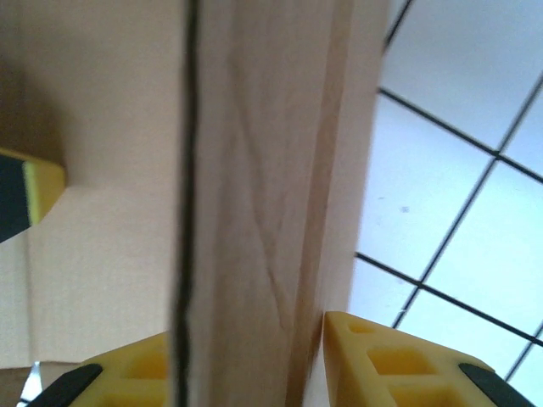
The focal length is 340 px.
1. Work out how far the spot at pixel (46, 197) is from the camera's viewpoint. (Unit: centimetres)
Around 18.3 cm.
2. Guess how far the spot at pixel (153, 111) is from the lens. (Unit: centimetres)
Estimated at 20.3 cm.
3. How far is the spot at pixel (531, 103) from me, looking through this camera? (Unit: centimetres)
It's 21.3 cm away.
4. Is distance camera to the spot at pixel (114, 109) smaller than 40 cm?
Yes.
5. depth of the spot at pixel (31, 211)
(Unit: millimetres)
Estimated at 173 mm.
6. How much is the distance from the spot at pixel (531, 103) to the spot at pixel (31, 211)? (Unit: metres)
Close to 0.302 m.
